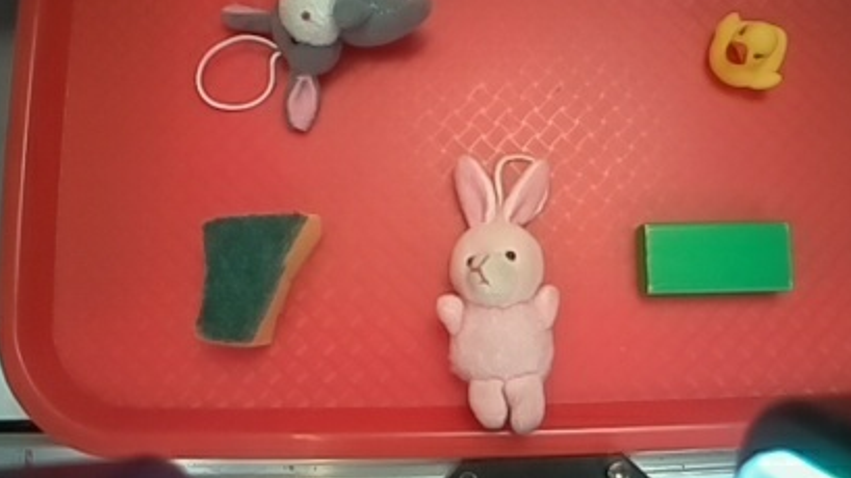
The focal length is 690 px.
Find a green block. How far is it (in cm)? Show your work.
Location: (689, 258)
Edges: (641, 258), (791, 258)
Size in the image = 791 - 641 = 150 px
Physical size ≈ 6.3 cm
Depth = focal length × physical size / size in the image = 690 × 6.3 / 150 = 29.0 cm
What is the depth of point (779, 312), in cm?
29.7
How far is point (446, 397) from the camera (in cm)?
29.4
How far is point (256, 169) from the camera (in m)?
0.303
